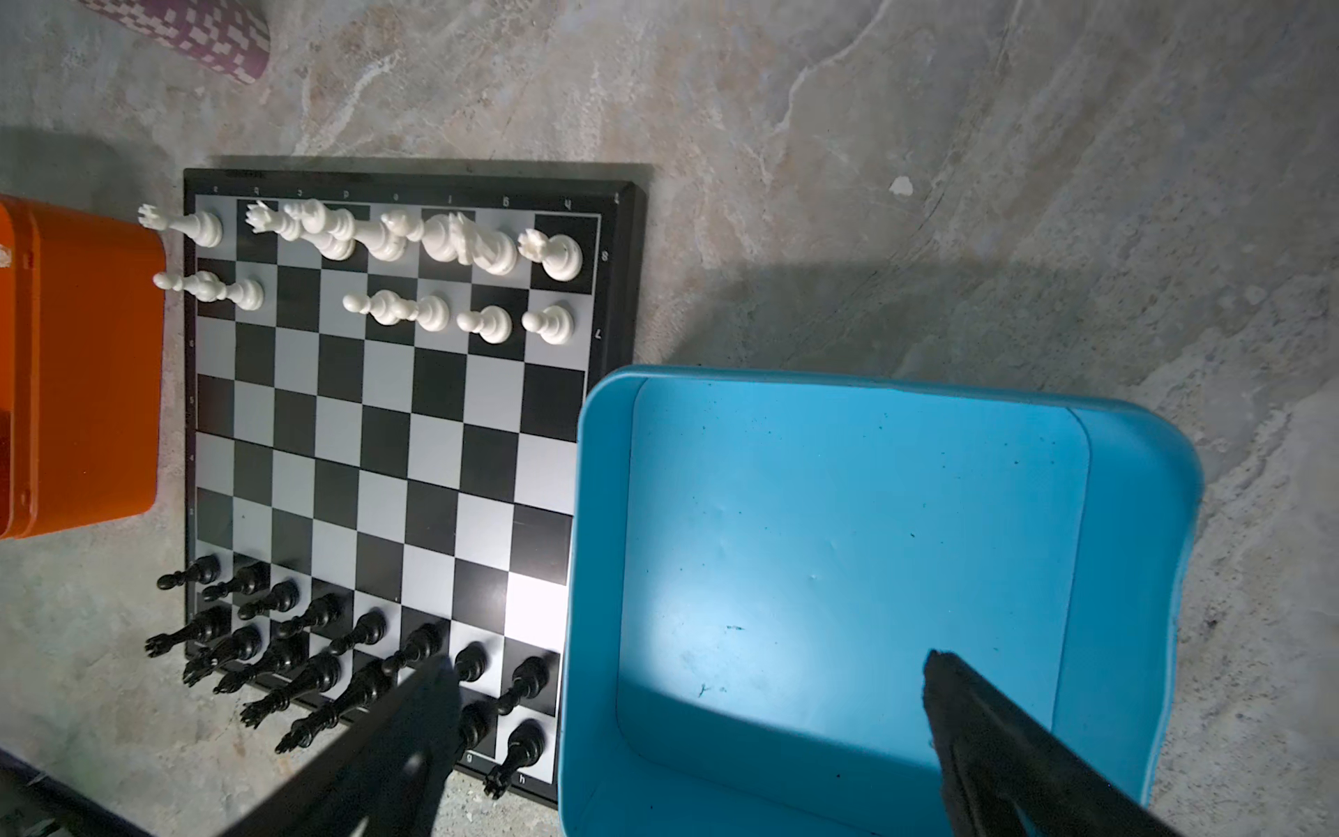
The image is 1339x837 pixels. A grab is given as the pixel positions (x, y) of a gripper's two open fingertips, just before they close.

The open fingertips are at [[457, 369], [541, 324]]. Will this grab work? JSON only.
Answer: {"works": false, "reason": "slips"}

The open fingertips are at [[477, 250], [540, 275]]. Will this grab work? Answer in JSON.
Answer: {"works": false, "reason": "misses"}

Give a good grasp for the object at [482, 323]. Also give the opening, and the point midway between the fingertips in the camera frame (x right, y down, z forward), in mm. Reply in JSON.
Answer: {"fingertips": [[457, 308], [530, 342]], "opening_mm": 42, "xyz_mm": [-90, -37, 216]}

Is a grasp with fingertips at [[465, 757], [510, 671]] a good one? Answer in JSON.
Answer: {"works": false, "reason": "misses"}

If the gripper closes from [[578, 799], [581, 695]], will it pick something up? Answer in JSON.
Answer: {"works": false, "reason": "misses"}

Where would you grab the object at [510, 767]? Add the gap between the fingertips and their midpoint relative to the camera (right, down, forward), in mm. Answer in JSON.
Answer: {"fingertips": [[520, 783], [526, 718]], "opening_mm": 32, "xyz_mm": [-80, 154, 227]}

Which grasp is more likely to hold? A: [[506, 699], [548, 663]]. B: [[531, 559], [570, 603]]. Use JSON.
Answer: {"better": "A", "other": "misses"}

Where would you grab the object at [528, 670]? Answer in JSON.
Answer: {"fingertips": [[485, 656], [568, 706]]}

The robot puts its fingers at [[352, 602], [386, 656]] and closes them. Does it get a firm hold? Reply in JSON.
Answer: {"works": true}

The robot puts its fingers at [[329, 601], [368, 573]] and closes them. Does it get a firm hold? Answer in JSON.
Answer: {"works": false, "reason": "misses"}

